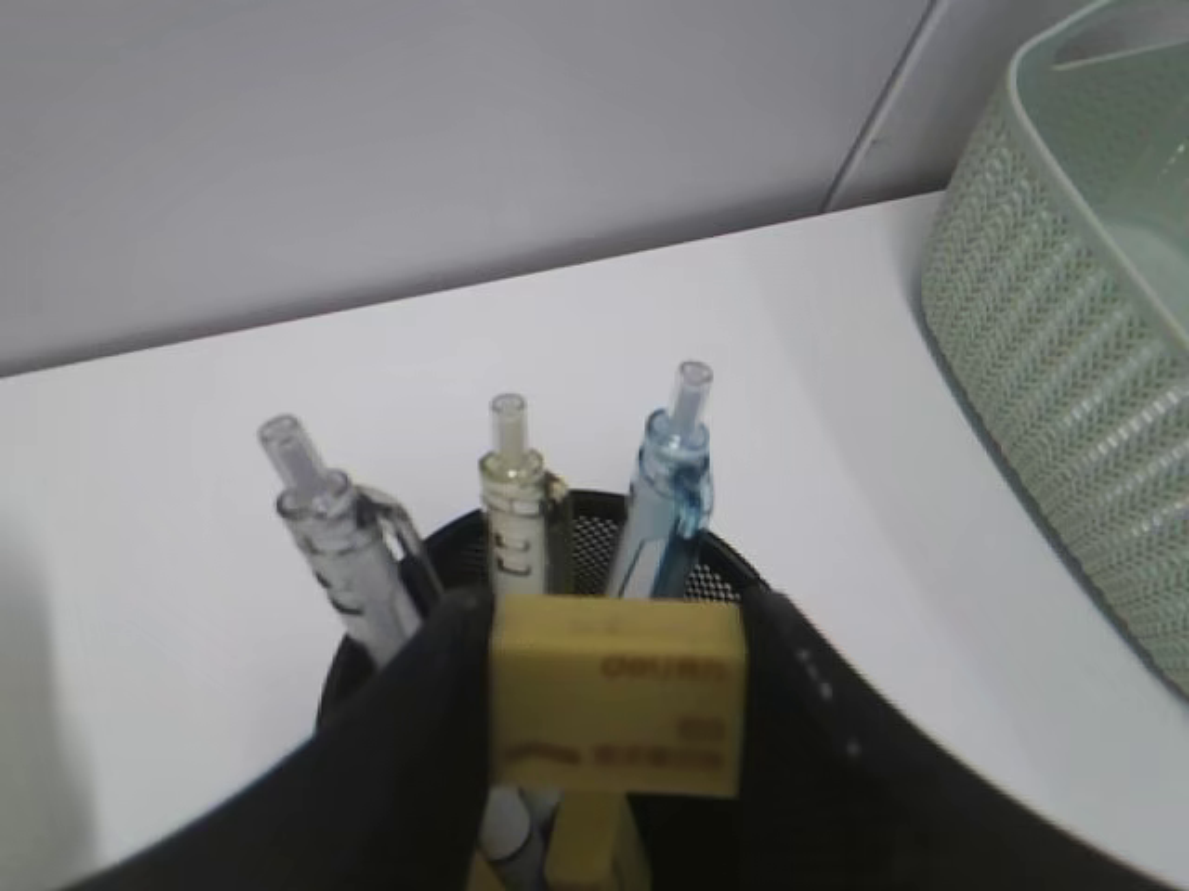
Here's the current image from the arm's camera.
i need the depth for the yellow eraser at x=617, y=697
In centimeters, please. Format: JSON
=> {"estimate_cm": 10}
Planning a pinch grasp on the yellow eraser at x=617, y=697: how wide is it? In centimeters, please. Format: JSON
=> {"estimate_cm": 3}
